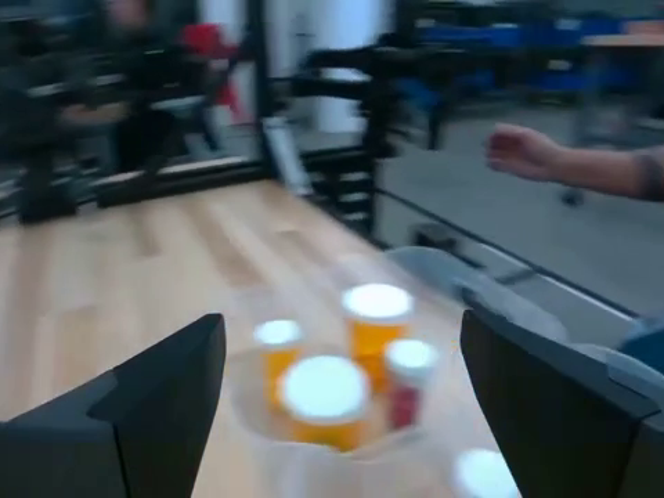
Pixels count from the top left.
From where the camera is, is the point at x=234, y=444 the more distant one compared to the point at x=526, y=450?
Yes

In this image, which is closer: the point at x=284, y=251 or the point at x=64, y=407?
The point at x=64, y=407

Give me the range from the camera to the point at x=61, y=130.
Roughly 62.7 cm

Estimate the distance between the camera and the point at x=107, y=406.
Roughly 6.0 cm

